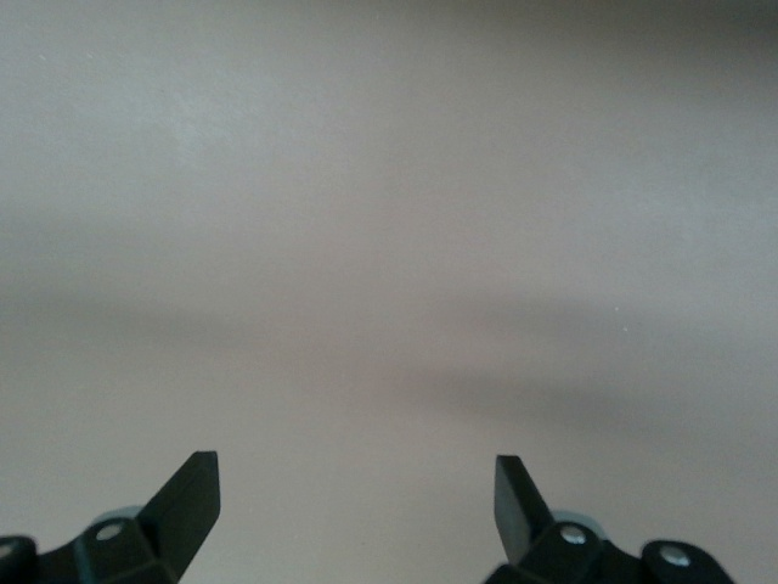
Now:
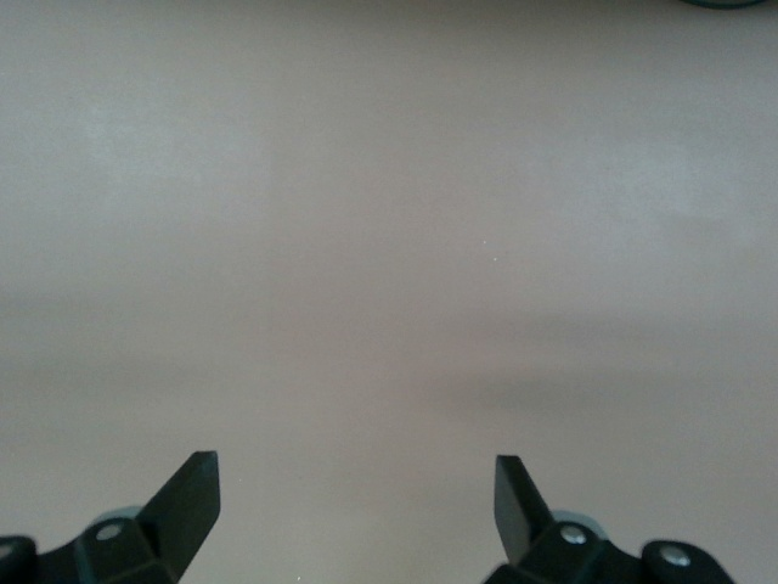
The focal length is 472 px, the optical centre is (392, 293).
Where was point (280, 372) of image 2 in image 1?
[359, 425]
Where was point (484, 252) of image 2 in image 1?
[616, 319]
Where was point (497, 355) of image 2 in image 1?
[611, 438]
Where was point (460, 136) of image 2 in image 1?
[610, 182]
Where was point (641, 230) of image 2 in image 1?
out of view
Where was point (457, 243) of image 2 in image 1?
[586, 306]
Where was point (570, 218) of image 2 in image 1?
[726, 292]
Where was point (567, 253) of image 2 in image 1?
[714, 332]
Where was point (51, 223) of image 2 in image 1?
[125, 228]
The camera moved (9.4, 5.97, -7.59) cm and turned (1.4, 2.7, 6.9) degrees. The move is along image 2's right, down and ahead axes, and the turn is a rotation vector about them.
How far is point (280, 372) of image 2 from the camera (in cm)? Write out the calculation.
Match in image 1: (359, 425)
Lens distortion: small
Corrected for the turn = (359, 425) rotated by (-1.4, -2.7, -6.9) degrees = (353, 442)
Disparity in x = 353 - 280 = 73 px
Pixels from centre = 353 - 392 = -39 px
Depth = (focal length * move right - pixels from centre * move ahead) / disparity = (472 * 9.4 - (-39) * (-7.59)) / 73 = (4436.8 - 296.01) / 73 = 4140.79 / 73 = 56.7 cm
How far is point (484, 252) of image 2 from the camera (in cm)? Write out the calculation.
Match in image 1: (616, 319)
Lens distortion: small
Corrected for the turn = (616, 319) rotated by (-1.4, -2.7, -6.9) degrees = (592, 305)
Disparity in x = 592 - 484 = 108 px
Pixels from centre = 592 - 392 = 200 px
Depth = (focal length * move right - pixels from centre * move ahead) / disparity = (472 * 9.4 - 200 * (-7.59)) / 108 = (4436.8 - (-1518)) / 108 = 5954.8 / 108 = 55.1 cm
